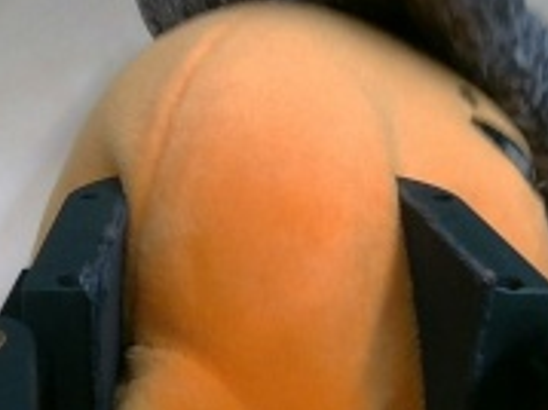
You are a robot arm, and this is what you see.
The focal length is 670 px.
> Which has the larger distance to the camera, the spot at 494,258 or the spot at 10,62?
The spot at 10,62 sits farther back.
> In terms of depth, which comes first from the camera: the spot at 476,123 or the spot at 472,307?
The closer one is the spot at 472,307.
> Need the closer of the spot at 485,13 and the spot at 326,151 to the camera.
It's the spot at 326,151.
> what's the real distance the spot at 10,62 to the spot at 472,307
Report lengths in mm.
Estimated: 236 mm.
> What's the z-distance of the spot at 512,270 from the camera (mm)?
I'd estimate 78 mm.
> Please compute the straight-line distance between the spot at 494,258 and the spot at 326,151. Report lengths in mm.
Straight line: 25 mm.
